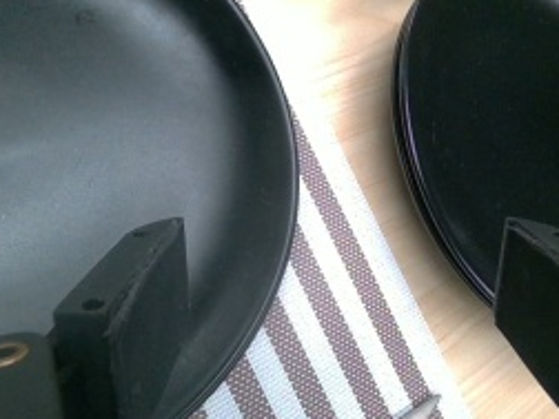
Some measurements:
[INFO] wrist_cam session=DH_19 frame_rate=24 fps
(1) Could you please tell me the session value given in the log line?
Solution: The session value is DH_19.
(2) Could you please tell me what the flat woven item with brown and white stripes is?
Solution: It looks like a striped placemat.
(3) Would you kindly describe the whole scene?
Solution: A large dark plate or shallow bowl sits on the left over a woven striped mat, and more black dishware is on the right on pale wood. Black gripper fingers reach in from the left and right, and the tip of a shiny grey object shows at the bottom edge.
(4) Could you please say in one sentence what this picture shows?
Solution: It is a close-up view of dark round dishes and a striped cloth on a light wooden surface, with black gripper parts at the edges.
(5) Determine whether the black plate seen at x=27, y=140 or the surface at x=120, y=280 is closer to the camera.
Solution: The surface at x=120, y=280 is closest.
